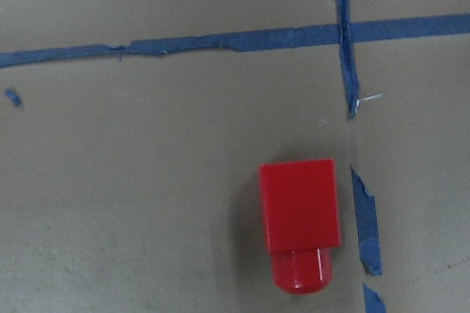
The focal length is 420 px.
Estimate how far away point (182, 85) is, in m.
0.205
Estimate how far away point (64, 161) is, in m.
0.203
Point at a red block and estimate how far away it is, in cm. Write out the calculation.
Location: (298, 189)
Edge pixels: (296, 161), (307, 293)
Apparent size = √((307 - 296)² + (293 - 161)²) = 132 px
Physical size ≈ 5.7 cm
Distance from the camera = focal length × physical size / apparent size = 420 × 5.7 / 132 = 18.1 cm
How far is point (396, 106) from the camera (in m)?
0.208
